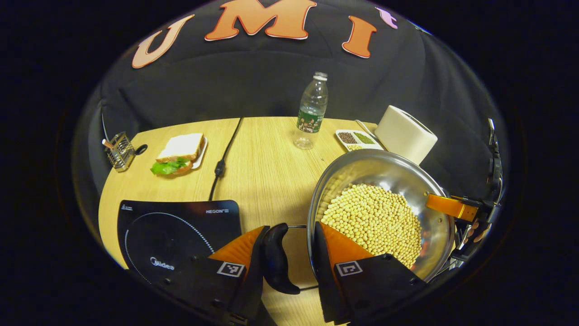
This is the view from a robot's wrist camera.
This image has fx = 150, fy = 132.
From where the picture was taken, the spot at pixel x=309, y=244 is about ten centimetres away.
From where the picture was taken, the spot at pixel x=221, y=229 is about sixteen centimetres away.
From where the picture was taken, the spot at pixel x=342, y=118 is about sixty-seven centimetres away.
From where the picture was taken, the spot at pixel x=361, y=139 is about forty-five centimetres away.
